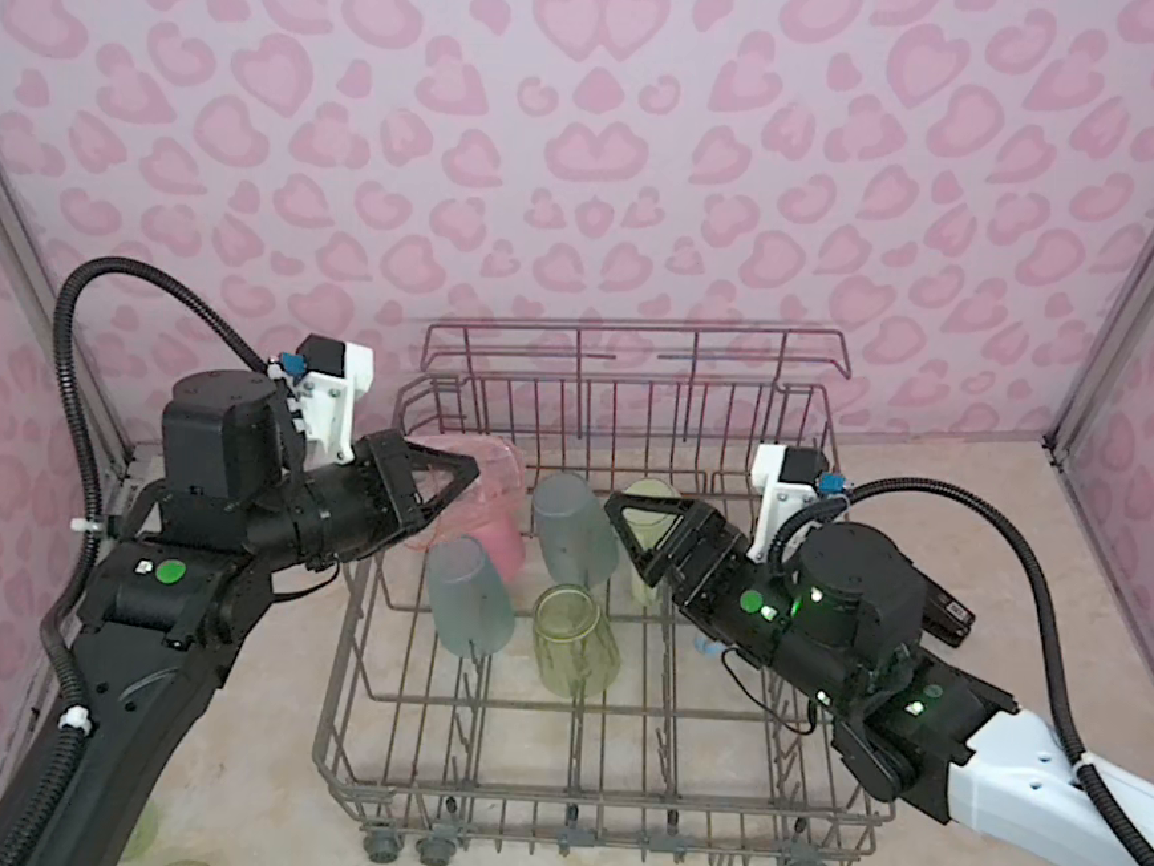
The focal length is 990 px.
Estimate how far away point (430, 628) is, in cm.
100.8
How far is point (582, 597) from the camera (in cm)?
93.0
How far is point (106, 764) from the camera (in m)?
0.47
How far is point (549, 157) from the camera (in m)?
0.98
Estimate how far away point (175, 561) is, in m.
0.53
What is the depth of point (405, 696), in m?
0.98
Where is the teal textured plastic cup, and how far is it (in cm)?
(578, 542), 101.1 cm
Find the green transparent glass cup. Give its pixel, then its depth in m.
(578, 658), 0.995 m
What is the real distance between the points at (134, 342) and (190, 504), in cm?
67.9
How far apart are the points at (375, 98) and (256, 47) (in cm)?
11.2
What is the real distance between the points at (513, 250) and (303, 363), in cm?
46.4
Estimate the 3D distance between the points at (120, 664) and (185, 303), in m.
0.26
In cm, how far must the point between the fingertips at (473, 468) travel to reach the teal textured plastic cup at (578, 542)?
31.1
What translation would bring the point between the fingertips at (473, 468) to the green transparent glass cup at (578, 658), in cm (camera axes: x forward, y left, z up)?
27.6, -8.6, -17.3
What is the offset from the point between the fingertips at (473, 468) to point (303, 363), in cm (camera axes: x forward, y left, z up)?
-5.9, 10.9, 6.6
